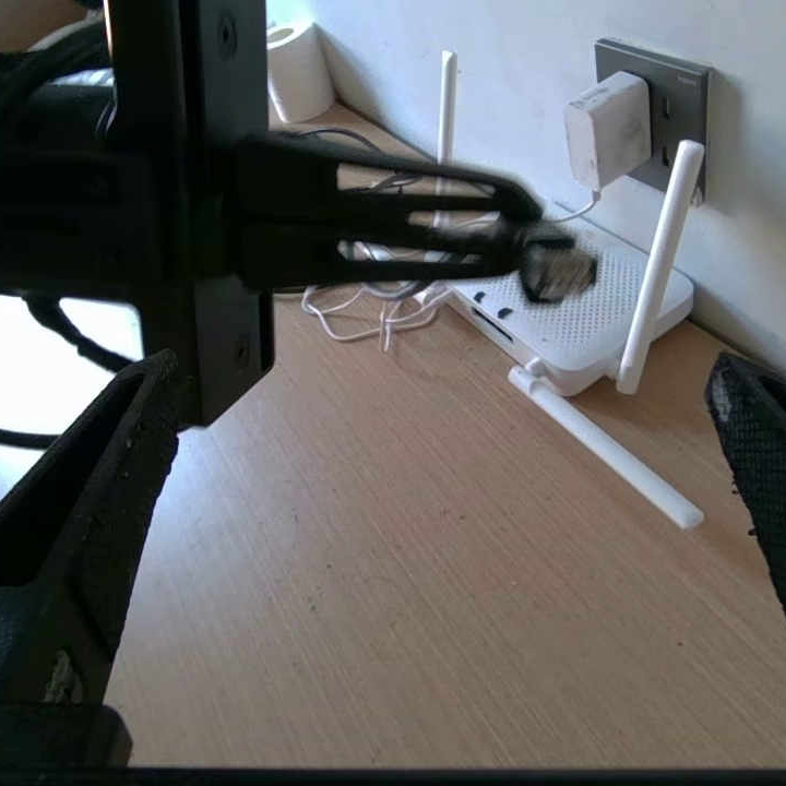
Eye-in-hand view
Quick one: is the adapter under 2.3 cm wide? True or false?
false
I'm wondering how far the adapter is from the router.
12.7 cm
I want to know how far the adapter is from the camera.
42.9 cm
Find the depth of the fallen antenna.
43.6 cm
